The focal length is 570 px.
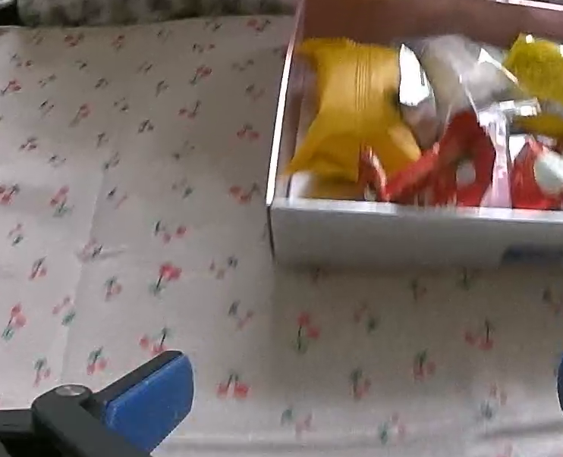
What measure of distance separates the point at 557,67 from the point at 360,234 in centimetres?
15.0

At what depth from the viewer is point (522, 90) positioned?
0.925ft

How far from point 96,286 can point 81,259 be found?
2.0 cm

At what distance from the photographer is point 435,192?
235 millimetres

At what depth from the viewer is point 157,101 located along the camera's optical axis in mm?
362

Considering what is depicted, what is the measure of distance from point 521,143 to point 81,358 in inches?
9.73

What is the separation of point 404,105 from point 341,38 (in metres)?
0.120

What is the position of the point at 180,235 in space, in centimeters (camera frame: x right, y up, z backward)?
(-5.3, -0.4, -29.5)

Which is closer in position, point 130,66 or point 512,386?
point 512,386

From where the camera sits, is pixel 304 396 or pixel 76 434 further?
pixel 304 396

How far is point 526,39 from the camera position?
0.303 metres

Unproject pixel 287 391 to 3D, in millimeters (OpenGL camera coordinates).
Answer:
(1, -71, -240)

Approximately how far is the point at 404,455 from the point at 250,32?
30.4 cm

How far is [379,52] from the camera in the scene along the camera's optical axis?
12.71 inches

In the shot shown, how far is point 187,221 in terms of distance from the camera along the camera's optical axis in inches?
11.82

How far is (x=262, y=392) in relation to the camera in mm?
240

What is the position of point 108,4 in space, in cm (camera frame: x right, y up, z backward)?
(-14.0, 17.2, -40.5)

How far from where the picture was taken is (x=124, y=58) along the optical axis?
397 millimetres

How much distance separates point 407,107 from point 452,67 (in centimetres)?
5.1

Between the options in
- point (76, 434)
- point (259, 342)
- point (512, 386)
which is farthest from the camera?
point (259, 342)

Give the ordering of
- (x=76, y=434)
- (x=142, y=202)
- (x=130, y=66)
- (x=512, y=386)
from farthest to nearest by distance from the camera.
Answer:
1. (x=130, y=66)
2. (x=142, y=202)
3. (x=512, y=386)
4. (x=76, y=434)

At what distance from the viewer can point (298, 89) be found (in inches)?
12.95

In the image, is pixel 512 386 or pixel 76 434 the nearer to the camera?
pixel 76 434
